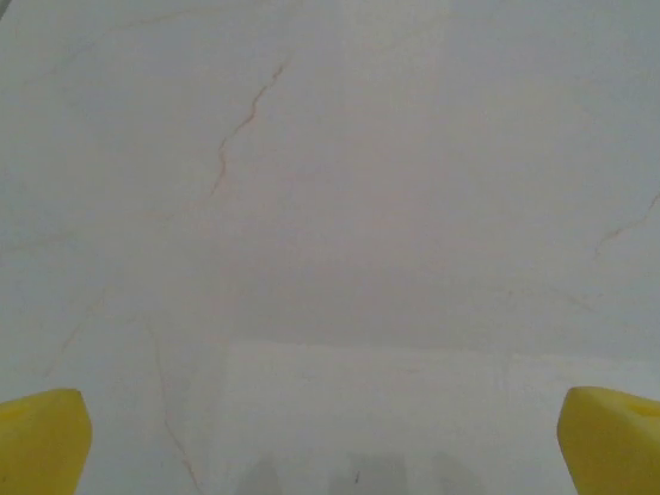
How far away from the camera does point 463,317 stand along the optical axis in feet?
0.647

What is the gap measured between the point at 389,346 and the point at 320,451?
49 millimetres

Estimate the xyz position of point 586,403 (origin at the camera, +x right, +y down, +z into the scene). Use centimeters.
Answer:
(4.6, 2.8, 8.6)

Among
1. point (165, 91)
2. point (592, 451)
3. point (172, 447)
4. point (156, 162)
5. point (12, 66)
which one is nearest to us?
point (592, 451)

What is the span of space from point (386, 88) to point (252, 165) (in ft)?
0.279

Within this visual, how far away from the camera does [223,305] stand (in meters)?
0.207

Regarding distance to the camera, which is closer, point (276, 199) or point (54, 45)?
point (276, 199)

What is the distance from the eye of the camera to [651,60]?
0.825 feet

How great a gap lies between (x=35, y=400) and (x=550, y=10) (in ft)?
1.024

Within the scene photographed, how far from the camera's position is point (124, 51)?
0.937ft

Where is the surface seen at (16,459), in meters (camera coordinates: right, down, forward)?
(-0.050, 0.034, 0.074)

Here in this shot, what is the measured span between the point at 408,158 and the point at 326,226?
5.5 centimetres

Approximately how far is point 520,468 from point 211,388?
121 millimetres

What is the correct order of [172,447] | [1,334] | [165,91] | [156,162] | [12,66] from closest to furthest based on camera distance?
1. [172,447]
2. [1,334]
3. [156,162]
4. [165,91]
5. [12,66]

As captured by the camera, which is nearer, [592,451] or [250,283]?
[592,451]

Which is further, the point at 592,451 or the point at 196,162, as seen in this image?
the point at 196,162

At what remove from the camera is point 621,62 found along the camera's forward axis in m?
0.252

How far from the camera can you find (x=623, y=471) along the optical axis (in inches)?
3.05

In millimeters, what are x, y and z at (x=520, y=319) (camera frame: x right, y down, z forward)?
(78, 29, 195)

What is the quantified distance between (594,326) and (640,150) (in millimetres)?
95

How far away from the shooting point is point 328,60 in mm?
269

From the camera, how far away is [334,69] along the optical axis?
26.5 centimetres

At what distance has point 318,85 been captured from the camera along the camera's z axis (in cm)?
26.0
